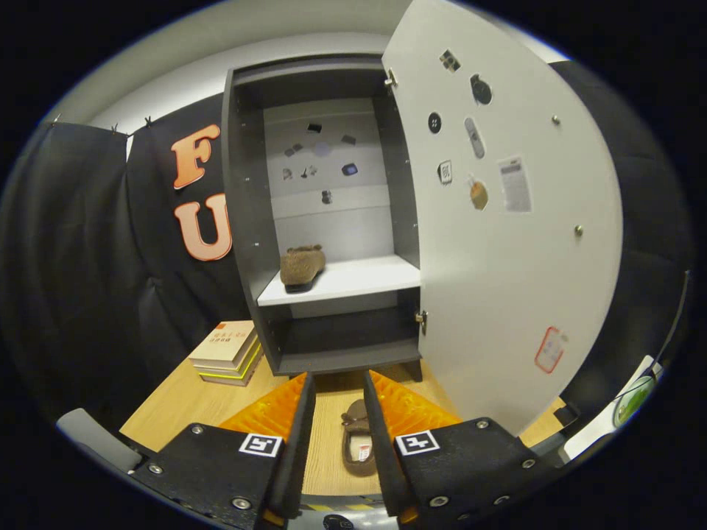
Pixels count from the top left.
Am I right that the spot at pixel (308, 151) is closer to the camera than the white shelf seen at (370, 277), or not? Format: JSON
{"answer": false}
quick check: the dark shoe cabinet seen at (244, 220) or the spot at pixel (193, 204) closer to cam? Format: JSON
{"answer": "dark shoe cabinet seen at (244, 220)"}
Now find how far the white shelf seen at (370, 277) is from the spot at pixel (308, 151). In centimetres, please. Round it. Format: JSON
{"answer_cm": 46}
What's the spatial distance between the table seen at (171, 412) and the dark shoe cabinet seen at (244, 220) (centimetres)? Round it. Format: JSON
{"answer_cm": 59}
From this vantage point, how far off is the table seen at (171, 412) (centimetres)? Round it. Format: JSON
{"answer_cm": 36}
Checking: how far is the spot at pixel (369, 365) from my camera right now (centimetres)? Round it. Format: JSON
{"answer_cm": 47}
